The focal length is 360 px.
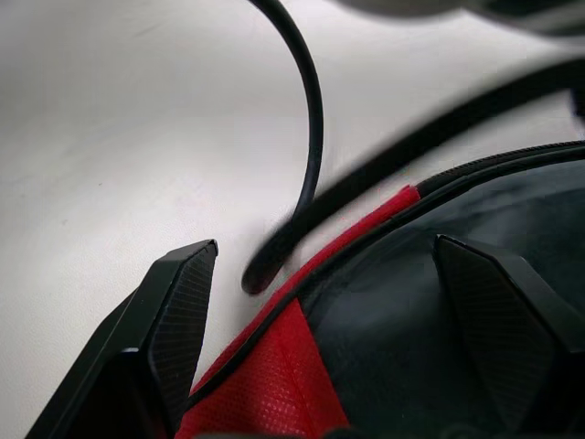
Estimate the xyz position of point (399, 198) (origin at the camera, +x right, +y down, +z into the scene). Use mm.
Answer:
(32, -6, 104)

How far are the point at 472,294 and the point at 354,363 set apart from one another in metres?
0.034

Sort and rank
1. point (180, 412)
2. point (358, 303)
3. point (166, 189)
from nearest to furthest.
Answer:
point (180, 412)
point (358, 303)
point (166, 189)

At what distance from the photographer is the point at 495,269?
0.075 metres

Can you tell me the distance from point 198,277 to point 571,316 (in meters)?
0.074

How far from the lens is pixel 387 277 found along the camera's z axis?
102 mm

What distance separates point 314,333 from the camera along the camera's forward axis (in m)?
0.096

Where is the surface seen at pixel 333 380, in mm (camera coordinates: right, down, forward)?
(11, 40, 89)

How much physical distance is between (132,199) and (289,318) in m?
0.093

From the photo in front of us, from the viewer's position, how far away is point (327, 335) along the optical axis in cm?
9.6

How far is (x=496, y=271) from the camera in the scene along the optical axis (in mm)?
74

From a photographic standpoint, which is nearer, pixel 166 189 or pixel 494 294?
pixel 494 294

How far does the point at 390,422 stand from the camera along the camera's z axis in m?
0.084

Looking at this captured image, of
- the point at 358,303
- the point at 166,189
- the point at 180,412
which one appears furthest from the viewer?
the point at 166,189

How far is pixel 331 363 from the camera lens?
3.63 inches

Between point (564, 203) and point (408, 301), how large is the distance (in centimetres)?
5.4

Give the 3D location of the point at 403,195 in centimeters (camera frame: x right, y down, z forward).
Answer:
(3.3, -0.7, 10.4)

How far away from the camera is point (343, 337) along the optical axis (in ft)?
0.316

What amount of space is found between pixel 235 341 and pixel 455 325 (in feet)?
0.193

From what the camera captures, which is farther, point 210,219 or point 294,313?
point 210,219

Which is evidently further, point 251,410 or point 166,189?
point 166,189

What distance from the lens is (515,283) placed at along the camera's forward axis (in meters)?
0.069

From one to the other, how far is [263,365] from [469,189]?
0.074 metres
